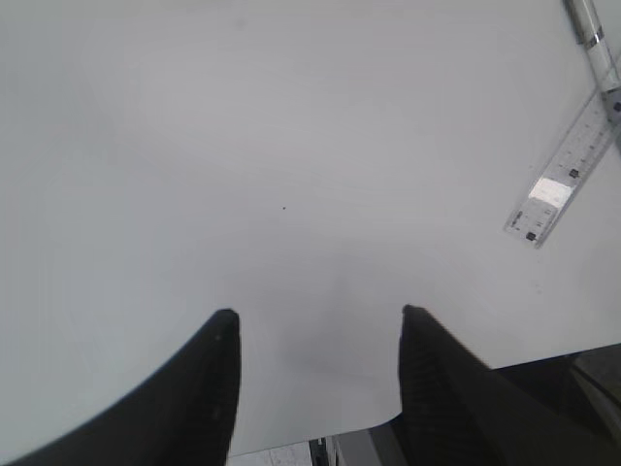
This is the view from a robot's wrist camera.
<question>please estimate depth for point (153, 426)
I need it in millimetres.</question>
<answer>Roughly 70 millimetres.</answer>
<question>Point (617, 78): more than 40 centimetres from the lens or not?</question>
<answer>no</answer>
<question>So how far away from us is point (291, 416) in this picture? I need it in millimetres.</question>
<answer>Somewhere near 334 millimetres.</answer>
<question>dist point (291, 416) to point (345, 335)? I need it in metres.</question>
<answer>Close to 0.068 metres.</answer>
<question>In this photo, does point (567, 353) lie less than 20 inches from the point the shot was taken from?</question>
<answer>yes</answer>
